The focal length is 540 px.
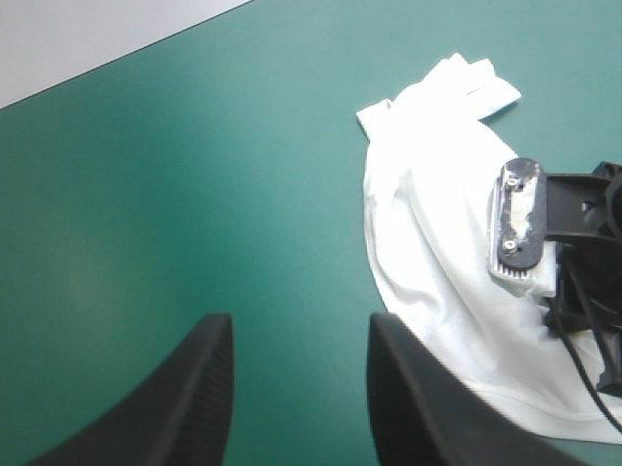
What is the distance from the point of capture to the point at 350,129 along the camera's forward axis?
0.523m

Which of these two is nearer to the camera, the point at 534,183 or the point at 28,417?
the point at 534,183

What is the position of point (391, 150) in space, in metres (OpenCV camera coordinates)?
(0.076, -0.078, 0.507)

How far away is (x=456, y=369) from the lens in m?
0.424

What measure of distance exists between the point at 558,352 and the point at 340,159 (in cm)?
24.5

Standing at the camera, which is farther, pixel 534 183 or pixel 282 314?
pixel 282 314

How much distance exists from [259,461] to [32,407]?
0.204 metres

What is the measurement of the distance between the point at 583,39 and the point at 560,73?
0.153 ft

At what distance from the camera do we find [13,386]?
0.472 m

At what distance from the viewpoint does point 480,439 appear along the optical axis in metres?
0.072

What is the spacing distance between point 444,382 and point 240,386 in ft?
1.245

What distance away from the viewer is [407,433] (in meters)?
0.086

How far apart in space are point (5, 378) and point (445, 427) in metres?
0.502

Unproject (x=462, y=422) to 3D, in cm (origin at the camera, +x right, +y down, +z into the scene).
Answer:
(2.1, 2.6, 7.7)

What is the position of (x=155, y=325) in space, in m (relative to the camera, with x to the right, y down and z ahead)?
(-0.137, 0.081, 0.475)

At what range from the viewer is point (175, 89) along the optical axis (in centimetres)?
57.3

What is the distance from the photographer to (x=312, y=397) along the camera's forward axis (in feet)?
1.426

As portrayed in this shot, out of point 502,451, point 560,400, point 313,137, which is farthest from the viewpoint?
point 313,137

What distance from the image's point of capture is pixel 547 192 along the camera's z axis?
1.056 ft

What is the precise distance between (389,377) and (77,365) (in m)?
0.440

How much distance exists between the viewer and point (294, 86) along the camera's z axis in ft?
1.813

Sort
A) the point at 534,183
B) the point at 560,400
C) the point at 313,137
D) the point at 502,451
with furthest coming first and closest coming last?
the point at 313,137 > the point at 560,400 > the point at 534,183 > the point at 502,451
